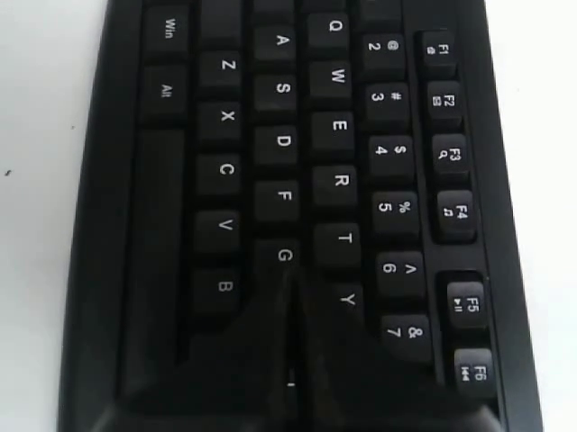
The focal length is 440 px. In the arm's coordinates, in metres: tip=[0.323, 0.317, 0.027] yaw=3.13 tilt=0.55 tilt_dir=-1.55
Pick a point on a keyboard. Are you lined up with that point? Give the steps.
Keyboard: pixel (319, 135)
Where the gripper would land: (292, 317)
Gap right in the image ≈ 0.007 m
Gap up in the image ≈ 0.060 m
Image right, in the arm's axes = (cos(yaw), sin(yaw)) = (cos(3.13), sin(3.13)) = (-1.000, 0.012)
Image up, in the arm's axes = (-sin(yaw), cos(yaw)) = (-0.012, -1.000)
Move = gap right × image right + gap up × image up = 0.007 × (-1.000, 0.012) + 0.060 × (-0.012, -1.000) = (-0.008, -0.060) m
Target = tip + move = (0.323, 0.317) + (-0.008, -0.060) = (0.315, 0.257) m
Distance to move = √((-0.008)² + (-0.060)²) = 0.061 m
Lined up (within 0.02 m)? 0.061 ≥ 0.02, so no
